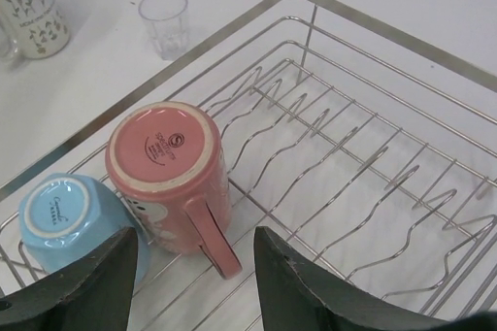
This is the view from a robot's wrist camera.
If a detector's box for the blue cup landed squarely on the mug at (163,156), is the box displaced to the left or right of where it belongs?
Right

With the camera held level facing north, which way from centre lies the blue cup, west or east?
West

Would nudging the camera leftward bring the mug closer to the middle of the view?
Yes

